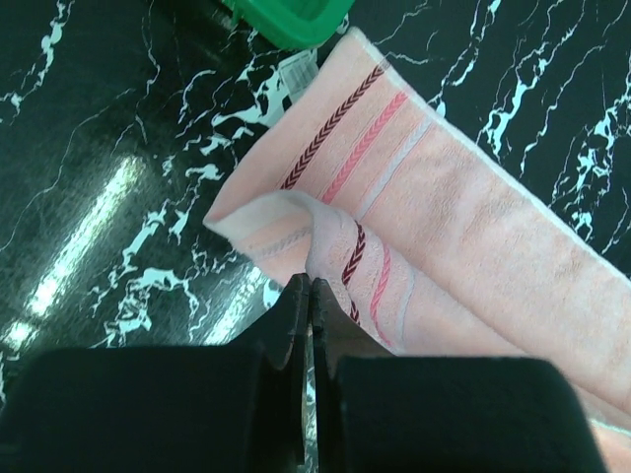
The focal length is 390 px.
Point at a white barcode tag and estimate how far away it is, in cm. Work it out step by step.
Pixel: (299, 69)
Edge pixels: (284, 83), (318, 69)
Size in pixels = sqrt((318 - 284)^2 + (83 - 69)^2) = 37 px
True size: about 2.6 cm
Depth = focal length * true size / size in pixels = 390 * 2.6 / 37 = 27.4 cm
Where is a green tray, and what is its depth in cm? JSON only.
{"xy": [292, 24], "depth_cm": 19.7}
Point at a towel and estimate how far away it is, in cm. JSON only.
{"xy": [365, 194], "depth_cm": 28.8}
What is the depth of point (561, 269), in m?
0.351
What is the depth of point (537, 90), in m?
0.320
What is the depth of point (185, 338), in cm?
26.5
